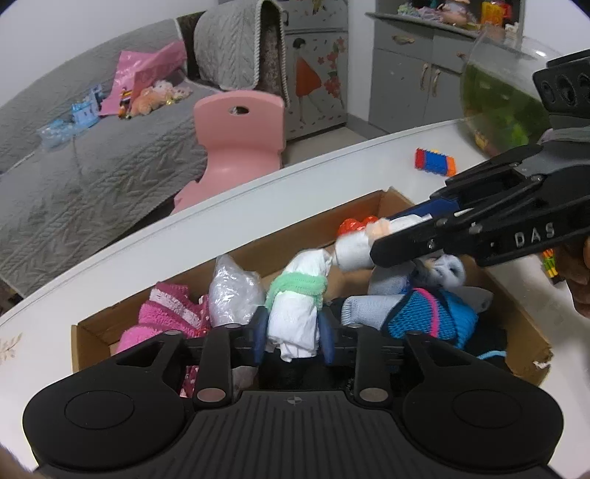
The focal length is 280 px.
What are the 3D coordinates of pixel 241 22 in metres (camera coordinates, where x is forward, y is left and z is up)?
(0.639, 0.167, 0.726)

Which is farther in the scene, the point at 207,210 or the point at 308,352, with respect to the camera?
the point at 207,210

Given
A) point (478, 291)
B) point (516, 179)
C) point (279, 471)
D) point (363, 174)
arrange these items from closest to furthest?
point (279, 471) < point (516, 179) < point (478, 291) < point (363, 174)

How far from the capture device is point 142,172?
787 mm

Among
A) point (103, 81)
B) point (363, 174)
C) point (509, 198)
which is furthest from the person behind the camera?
point (103, 81)

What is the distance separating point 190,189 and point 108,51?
93.2cm

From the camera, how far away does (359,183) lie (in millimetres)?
344

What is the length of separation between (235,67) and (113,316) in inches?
34.55

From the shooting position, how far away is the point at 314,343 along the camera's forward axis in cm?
13.7

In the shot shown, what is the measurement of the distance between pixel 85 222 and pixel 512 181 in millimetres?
1057

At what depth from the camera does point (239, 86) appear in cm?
79.6

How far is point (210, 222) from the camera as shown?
308 mm

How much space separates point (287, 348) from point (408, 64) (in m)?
1.25

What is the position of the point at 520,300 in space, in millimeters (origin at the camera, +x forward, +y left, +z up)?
(216, -243, -54)

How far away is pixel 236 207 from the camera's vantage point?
1.059 feet

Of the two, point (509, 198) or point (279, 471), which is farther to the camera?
point (509, 198)

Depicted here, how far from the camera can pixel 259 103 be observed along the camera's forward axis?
626 mm

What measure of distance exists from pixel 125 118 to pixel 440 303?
3.640 feet

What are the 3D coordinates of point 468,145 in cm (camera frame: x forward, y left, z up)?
(42.4, -33.5, 20.1)

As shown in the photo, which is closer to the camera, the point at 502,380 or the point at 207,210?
the point at 502,380

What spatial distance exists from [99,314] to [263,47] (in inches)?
36.96

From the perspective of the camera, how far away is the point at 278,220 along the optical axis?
305mm

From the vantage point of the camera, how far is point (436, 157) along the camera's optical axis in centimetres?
36.3
